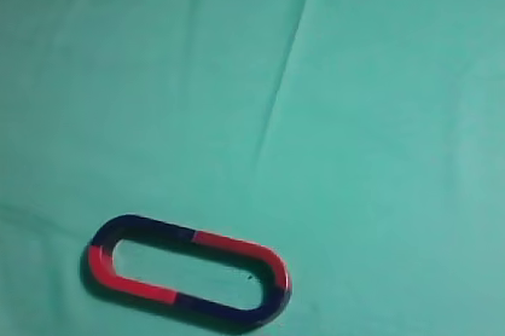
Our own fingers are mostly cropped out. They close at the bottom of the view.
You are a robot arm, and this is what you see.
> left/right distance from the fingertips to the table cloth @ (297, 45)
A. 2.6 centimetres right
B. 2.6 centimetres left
A.
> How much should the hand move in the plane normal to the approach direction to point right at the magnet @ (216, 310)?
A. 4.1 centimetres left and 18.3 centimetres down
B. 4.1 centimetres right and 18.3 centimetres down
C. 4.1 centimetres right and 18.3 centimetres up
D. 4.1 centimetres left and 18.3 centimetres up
A.
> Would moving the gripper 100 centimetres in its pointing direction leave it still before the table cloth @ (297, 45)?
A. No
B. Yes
A.
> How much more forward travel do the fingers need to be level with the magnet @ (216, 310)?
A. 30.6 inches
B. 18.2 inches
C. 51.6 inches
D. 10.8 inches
D.
